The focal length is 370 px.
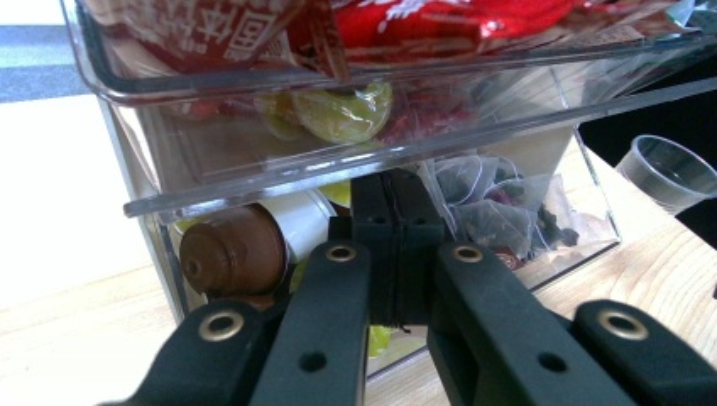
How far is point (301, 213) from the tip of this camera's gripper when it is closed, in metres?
0.084

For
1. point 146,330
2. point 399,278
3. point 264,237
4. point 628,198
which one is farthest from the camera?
point 628,198

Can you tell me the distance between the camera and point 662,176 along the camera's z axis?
273 mm

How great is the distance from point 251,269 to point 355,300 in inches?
4.61

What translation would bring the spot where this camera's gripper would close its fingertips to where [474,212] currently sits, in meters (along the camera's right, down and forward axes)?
(0.067, 0.010, 0.120)

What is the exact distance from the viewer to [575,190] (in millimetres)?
255

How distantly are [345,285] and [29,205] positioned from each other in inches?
11.56

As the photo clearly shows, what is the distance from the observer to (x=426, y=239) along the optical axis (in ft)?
0.285

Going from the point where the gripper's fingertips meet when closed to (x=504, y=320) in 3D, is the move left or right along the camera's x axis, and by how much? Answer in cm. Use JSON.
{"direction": "right", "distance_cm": 1.9}

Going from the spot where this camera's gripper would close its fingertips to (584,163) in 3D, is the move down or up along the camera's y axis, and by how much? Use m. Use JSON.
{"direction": "up", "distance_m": 0.023}

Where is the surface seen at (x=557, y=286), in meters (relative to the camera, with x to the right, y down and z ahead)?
(0.165, 0.069, 0.304)

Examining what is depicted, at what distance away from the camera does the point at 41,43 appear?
1322 mm

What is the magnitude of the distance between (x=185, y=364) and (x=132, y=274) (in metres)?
0.224

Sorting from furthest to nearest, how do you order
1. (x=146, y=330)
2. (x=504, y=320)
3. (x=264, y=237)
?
(x=146, y=330), (x=264, y=237), (x=504, y=320)

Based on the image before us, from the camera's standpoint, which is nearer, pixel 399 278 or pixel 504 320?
pixel 504 320

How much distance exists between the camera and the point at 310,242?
0.188 metres

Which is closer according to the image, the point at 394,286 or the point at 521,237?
the point at 394,286

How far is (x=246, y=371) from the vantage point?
0.053 meters

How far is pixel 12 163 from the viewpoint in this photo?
272 millimetres

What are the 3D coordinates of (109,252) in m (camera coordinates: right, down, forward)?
(-0.167, 0.033, 0.244)

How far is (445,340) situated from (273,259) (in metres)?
0.116

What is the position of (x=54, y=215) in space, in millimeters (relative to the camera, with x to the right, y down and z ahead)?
(-211, 9, 253)

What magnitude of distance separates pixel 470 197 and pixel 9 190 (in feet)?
1.056

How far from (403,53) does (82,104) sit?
384 mm

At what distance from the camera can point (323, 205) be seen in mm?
186

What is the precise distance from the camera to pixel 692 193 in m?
0.268
